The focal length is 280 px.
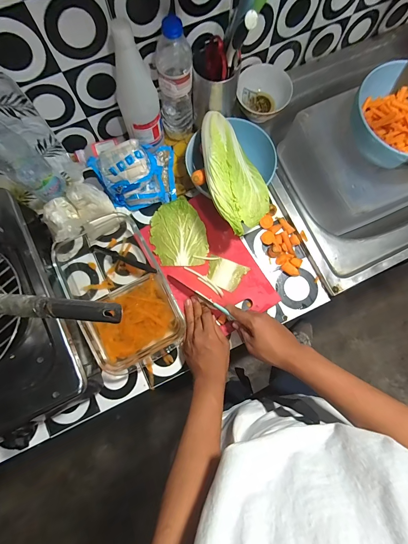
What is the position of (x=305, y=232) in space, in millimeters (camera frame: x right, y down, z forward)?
(211, -83, 586)

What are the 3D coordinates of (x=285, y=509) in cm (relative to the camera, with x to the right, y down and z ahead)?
(7.2, 21.2, 25.0)

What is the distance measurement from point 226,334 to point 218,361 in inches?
2.68

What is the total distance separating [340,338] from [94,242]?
1.238 metres

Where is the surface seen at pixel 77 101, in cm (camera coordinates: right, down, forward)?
(-22.9, -30.9, 50.8)

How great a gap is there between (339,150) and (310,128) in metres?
0.080

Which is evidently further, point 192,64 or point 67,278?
point 67,278

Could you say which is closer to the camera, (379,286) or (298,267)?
(298,267)

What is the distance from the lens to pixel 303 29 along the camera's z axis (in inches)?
22.91

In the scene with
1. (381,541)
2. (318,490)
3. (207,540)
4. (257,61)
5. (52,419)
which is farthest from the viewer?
(257,61)

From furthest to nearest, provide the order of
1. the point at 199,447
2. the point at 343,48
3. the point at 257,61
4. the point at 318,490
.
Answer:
1. the point at 343,48
2. the point at 257,61
3. the point at 199,447
4. the point at 318,490

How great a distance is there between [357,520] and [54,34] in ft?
2.163

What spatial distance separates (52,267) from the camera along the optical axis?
535 mm

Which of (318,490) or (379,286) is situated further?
(379,286)

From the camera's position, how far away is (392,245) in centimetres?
59.0

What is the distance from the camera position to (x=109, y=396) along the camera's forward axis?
537mm

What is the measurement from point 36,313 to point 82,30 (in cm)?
41.0

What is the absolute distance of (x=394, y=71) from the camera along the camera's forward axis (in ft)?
1.779

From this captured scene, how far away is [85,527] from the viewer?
1215 mm

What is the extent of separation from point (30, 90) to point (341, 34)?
66.2 cm

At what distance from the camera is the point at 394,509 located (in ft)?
0.724

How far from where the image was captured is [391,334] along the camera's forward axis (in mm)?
1388

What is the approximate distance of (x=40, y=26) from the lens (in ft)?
1.268
